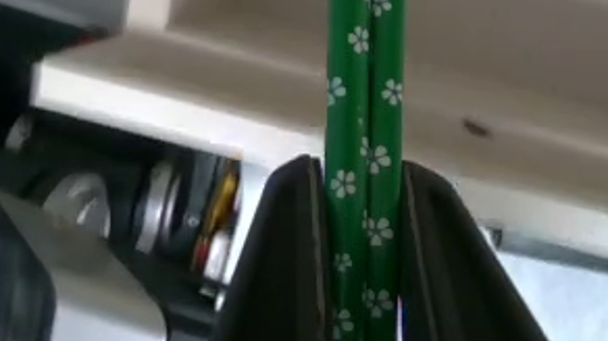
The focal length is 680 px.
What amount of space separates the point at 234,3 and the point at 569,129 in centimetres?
20.3

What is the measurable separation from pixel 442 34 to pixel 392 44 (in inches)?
12.19

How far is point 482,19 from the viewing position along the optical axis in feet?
1.353

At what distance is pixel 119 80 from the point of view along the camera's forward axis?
0.278 metres

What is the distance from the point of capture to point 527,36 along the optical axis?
41.2 cm

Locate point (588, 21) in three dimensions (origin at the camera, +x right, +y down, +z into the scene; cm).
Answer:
(16.8, -8.8, 40.5)

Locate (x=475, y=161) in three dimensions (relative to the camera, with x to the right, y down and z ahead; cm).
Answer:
(7.1, -0.4, 27.9)

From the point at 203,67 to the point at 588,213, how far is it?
170 mm

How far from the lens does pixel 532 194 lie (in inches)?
10.54

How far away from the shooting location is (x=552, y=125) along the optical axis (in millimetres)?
324

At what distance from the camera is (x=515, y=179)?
0.898 feet

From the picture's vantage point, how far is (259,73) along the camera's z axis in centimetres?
30.3

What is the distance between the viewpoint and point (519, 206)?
269 mm

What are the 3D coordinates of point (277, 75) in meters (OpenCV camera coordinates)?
(-0.011, -0.042, 0.305)

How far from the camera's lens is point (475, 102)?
342mm
